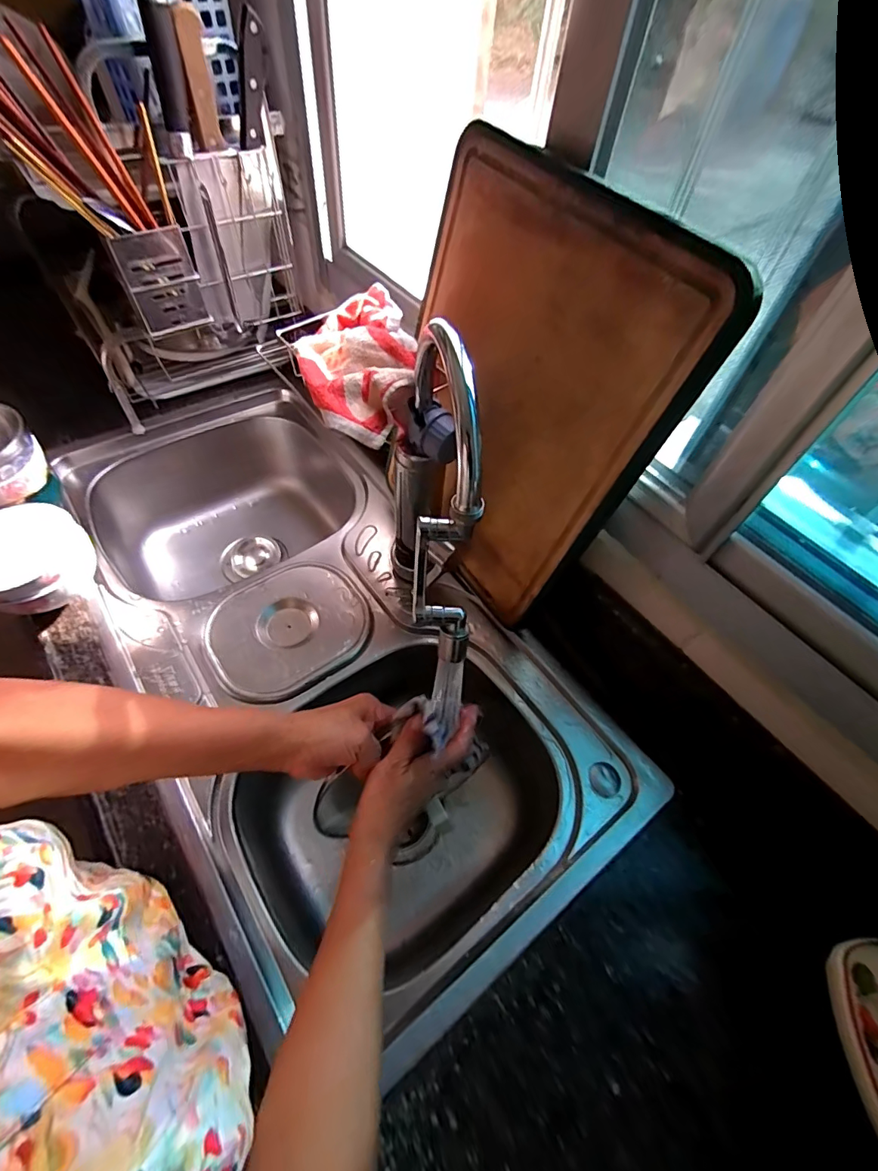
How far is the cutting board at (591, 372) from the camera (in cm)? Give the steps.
Edge pixels: (709, 240), (501, 621)
Physical span ≈ 44.2 cm
Apparent span = √((709 - 501)² + (621 - 240)²) = 434 px
Focal length ≈ 470 px
Depth = focal length × physical span / apparent span = 470 × 44.2 / 434 = 47.9 cm
